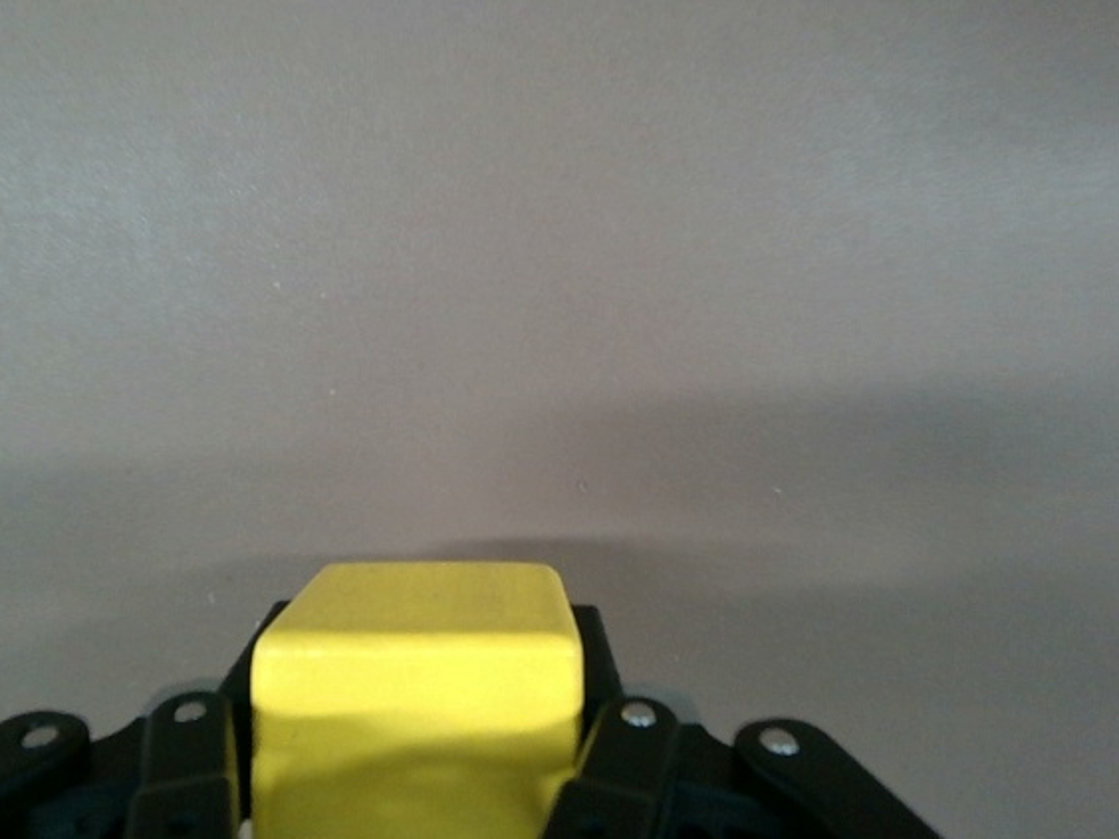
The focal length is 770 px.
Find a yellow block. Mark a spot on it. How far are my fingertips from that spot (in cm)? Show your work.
Where the fingertips would meet: pixel (440, 647), depth ≈ 16.4 cm
Yellow block: pixel (417, 687), depth ≈ 11.4 cm
Ahead = object depth − fingertip depth = 11.4 − 16.4 = -5.0 cm
Right of the fingertips ≈ 0.0 cm
Down from the fingertips ≈ -1.2 cm
Straight-line distance = √(ahead² + right² + down²) = √((-5.0)² + 0.0² + (-1.2)²) = 5.1 cm
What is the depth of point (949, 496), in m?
0.198
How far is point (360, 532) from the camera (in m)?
0.205
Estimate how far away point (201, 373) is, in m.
0.203
